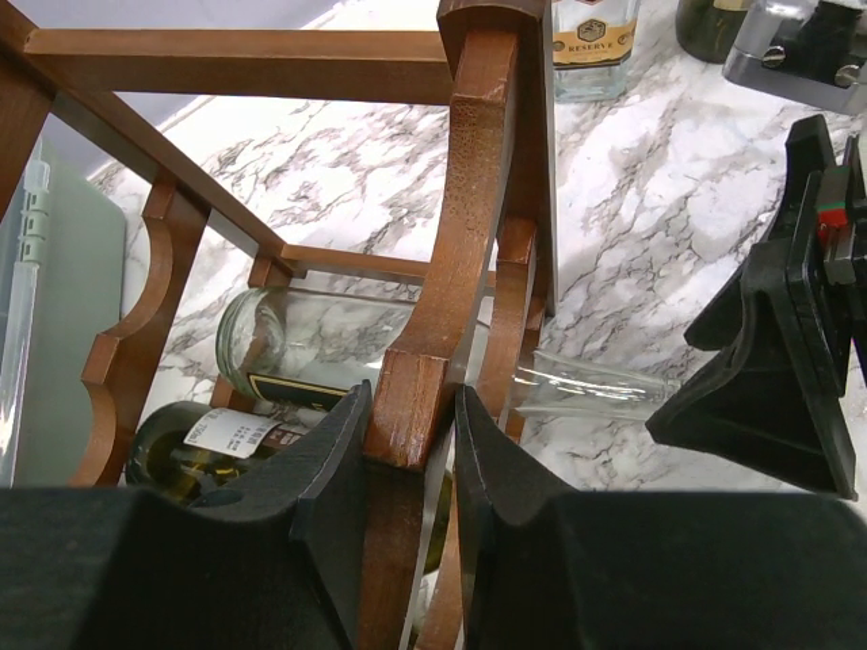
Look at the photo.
Which way, and how far, should the hand shift sideways to be centered on the rack at (485,68)? A rough figure will do.
right 0.02 m
Which way, and how far, should the hand shift sideways to be centered on the wine bottle at (191,447)?
(a) left 0.14 m
(b) right 0.14 m
a
With 0.027 m more along my pointing direction, would I still be short of the rack at (485,68)?
(a) Yes
(b) No
a
